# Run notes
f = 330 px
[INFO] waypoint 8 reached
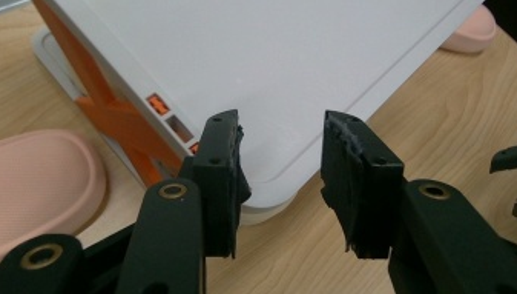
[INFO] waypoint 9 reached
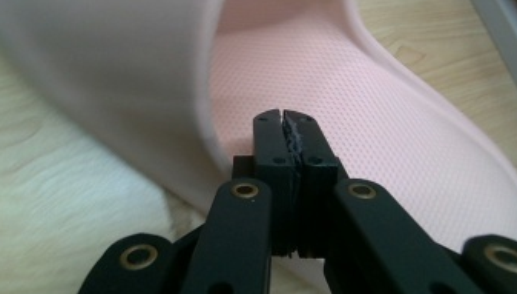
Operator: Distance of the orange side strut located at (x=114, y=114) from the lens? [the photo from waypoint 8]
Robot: 18.6 centimeters
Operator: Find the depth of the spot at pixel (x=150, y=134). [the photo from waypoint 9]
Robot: 10.8 centimeters
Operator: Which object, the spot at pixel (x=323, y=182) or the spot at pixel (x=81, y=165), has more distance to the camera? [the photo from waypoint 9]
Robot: The spot at pixel (x=81, y=165)
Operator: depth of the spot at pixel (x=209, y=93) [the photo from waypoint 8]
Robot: 14.2 centimeters
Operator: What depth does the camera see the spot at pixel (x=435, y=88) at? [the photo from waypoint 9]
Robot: 17.1 centimeters
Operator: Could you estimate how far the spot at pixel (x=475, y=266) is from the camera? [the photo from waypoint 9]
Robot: 6.0 centimeters
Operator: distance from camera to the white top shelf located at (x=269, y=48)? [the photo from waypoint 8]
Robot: 15.8 centimeters
